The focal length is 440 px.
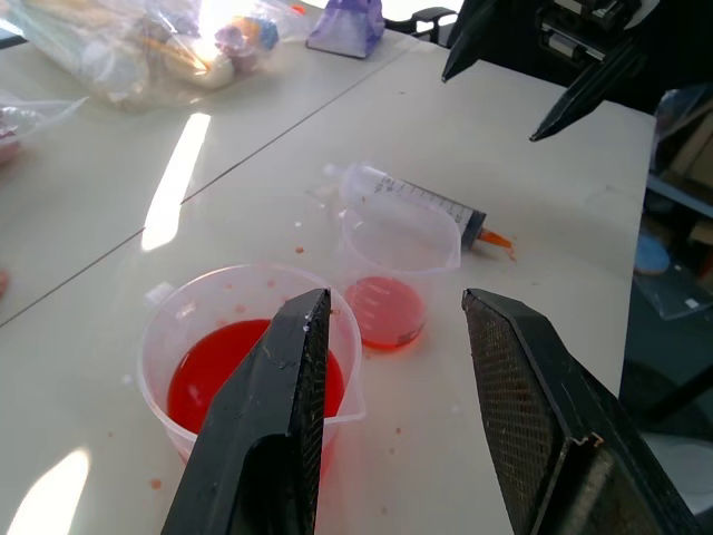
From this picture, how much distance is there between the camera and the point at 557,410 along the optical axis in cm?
6.1

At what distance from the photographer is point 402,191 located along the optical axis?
314 millimetres

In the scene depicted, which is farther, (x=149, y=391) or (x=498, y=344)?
(x=149, y=391)

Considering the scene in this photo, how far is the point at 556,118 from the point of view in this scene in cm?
25.4

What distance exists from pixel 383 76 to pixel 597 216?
1.155 ft

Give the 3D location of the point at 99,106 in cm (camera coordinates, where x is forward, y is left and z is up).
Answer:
(48.4, 28.5, 18.2)

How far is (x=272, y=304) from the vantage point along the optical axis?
241 mm

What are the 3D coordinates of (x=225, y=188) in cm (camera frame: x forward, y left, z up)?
(41.8, 12.4, 7.7)

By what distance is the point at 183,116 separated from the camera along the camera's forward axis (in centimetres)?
49.2

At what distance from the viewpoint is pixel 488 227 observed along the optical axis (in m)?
0.420

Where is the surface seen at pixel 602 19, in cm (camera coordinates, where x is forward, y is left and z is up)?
(25.7, -14.6, 14.8)

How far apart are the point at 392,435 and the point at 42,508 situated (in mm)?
193

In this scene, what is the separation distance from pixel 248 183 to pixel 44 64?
0.329m

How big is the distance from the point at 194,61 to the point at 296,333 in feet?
1.713

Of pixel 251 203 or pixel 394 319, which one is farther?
pixel 251 203

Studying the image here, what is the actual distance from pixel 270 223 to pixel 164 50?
0.275 m

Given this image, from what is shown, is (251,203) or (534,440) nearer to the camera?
(534,440)

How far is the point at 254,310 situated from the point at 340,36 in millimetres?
543

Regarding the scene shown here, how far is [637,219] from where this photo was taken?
18.62 inches

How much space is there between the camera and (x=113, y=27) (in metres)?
0.473

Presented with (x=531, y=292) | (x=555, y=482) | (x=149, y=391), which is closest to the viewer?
(x=555, y=482)

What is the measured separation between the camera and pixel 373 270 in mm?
284

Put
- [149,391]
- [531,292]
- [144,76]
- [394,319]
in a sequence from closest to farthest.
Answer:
[149,391]
[394,319]
[531,292]
[144,76]
